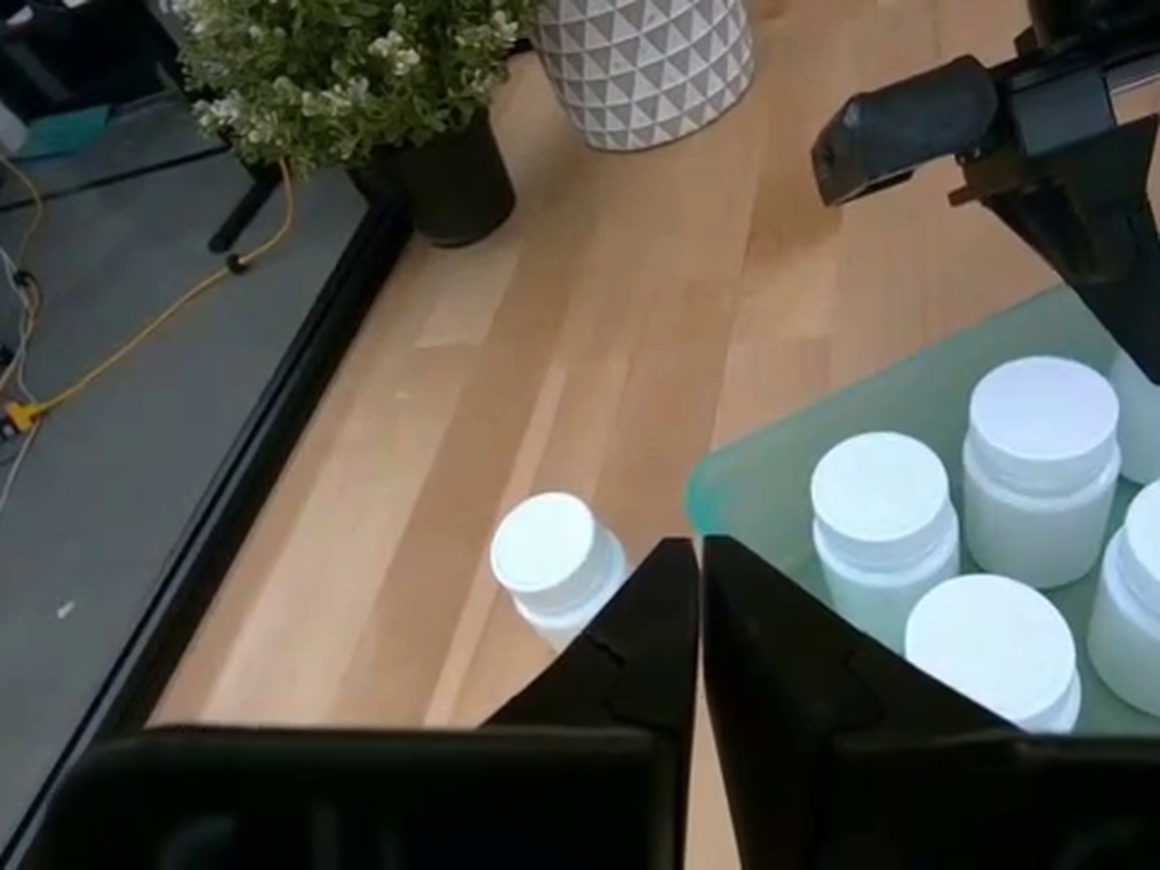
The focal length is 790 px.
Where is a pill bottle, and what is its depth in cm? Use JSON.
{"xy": [883, 528], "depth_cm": 19.9}
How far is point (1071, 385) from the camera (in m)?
0.206
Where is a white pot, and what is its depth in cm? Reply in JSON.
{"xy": [646, 59], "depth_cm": 43.9}
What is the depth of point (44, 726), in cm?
155.8
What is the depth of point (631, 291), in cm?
40.9
